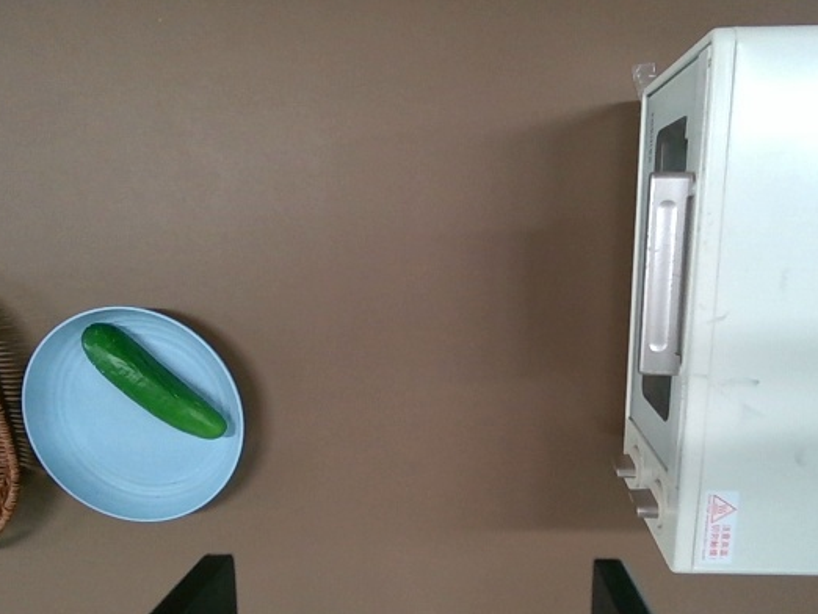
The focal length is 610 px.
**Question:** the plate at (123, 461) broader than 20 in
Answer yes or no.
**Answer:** No.

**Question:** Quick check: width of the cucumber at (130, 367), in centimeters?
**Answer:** About 4.2 cm.

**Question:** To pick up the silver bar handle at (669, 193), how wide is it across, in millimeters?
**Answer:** About 24 mm.

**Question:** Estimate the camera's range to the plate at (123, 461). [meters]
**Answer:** About 0.628 m.

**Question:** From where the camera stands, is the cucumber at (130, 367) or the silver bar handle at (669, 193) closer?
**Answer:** The silver bar handle.

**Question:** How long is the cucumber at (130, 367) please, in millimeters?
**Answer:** About 159 mm.

